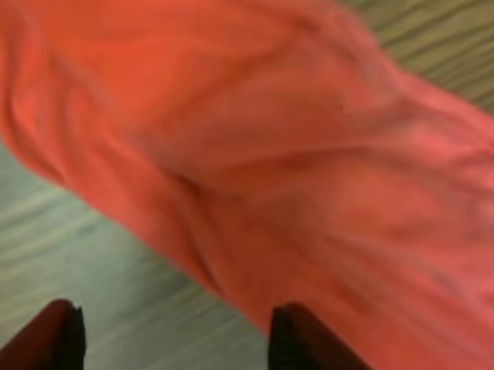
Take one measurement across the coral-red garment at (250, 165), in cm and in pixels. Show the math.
True span ~ 14.7 cm
Edges: (187, 270), (346, 9)
Apparent span = sqrt((346 - 187)**2 + (270 - 9)**2) = 306 px
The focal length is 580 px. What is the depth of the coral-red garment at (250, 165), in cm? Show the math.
Depth = focal length * true span / apparent span = 580 * 14.7 / 306 = 27.9 cm
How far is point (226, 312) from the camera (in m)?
0.280
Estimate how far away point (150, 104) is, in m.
0.272
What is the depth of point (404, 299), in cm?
27.2
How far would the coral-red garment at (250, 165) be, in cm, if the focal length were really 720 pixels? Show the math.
Depth = focal length * true span / apparent span = 720 * 14.7 / 306 = 34.6 cm
